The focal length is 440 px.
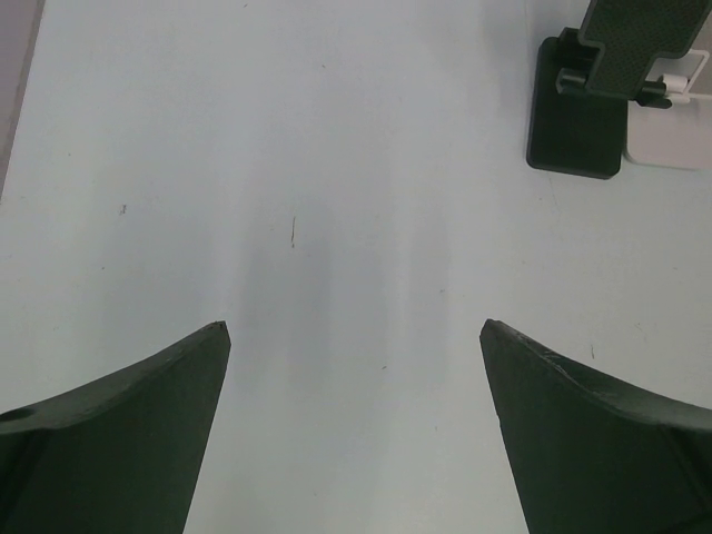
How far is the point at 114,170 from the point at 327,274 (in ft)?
0.644

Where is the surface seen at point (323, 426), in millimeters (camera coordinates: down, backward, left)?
(112, -312, 26)

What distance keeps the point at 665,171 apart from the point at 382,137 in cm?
22.5

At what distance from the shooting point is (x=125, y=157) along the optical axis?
0.354 meters

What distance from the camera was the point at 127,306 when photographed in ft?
1.086

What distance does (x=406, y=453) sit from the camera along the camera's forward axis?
30.7 centimetres

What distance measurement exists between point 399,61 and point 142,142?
8.81 inches

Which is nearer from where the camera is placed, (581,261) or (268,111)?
(581,261)

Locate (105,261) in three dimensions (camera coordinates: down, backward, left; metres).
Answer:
(-0.007, -0.338, 0.200)

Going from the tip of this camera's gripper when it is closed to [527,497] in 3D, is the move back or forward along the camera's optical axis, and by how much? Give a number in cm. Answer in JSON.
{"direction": "back", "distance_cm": 3.9}

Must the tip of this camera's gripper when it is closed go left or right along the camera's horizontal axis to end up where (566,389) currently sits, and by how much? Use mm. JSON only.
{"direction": "right", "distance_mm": 45}

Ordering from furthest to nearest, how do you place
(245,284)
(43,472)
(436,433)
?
(245,284)
(436,433)
(43,472)

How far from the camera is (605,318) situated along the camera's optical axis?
1.049 ft

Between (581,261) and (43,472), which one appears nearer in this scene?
(43,472)

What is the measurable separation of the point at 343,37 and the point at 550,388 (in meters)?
0.358

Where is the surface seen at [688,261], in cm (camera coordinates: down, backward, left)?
(-0.6, -32.5, -24.8)

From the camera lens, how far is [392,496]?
11.91 inches

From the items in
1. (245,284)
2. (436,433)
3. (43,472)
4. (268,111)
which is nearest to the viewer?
(43,472)

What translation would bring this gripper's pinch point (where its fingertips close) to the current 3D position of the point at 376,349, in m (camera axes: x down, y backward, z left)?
(0.041, -0.171, -0.014)

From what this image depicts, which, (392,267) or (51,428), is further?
(392,267)

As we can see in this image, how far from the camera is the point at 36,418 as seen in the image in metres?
0.071

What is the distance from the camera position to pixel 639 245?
32.9 cm

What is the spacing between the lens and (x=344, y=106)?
1.171 feet

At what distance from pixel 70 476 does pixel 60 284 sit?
32.7cm

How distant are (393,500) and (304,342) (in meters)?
0.127

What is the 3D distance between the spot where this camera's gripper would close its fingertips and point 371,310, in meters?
0.177

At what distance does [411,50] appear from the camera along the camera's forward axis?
1.195 feet
